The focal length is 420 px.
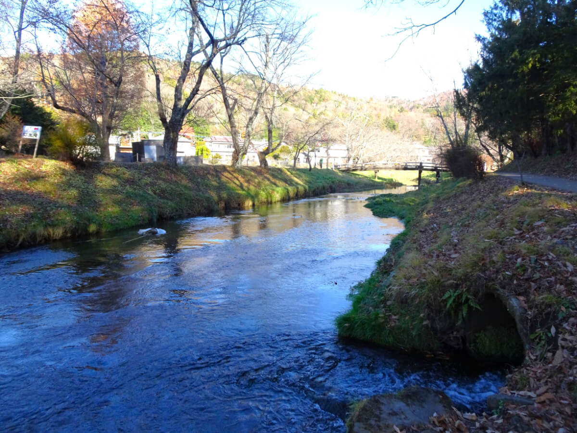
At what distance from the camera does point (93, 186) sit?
18891 mm

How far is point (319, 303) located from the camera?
880cm

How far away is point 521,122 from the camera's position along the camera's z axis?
2302 centimetres

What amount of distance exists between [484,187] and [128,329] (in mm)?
14414

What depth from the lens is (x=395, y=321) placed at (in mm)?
6789

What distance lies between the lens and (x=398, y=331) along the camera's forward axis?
6660 millimetres

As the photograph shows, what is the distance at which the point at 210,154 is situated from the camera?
2650 inches

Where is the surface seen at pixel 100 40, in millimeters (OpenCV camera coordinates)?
(-10468, -9798, 23484)

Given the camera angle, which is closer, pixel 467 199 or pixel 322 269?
pixel 322 269

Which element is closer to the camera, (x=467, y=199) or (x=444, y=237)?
(x=444, y=237)

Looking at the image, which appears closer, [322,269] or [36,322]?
[36,322]

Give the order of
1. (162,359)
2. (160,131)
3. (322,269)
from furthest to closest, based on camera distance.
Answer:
1. (160,131)
2. (322,269)
3. (162,359)

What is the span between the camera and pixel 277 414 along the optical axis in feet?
16.5

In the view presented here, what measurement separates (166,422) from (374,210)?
21.8 m

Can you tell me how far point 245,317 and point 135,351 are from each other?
7.07 ft

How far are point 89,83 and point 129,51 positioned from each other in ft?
11.6

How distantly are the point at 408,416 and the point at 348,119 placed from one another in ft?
259

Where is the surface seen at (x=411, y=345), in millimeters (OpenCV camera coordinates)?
(1904, 1993, 6527)

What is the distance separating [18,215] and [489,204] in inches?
578

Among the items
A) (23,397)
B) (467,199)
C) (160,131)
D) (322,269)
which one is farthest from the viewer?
(160,131)

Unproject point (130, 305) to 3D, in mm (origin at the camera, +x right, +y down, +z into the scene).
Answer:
(-3237, 1818, 8633)

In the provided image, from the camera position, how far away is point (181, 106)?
24.6 metres

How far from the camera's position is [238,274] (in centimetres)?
1098
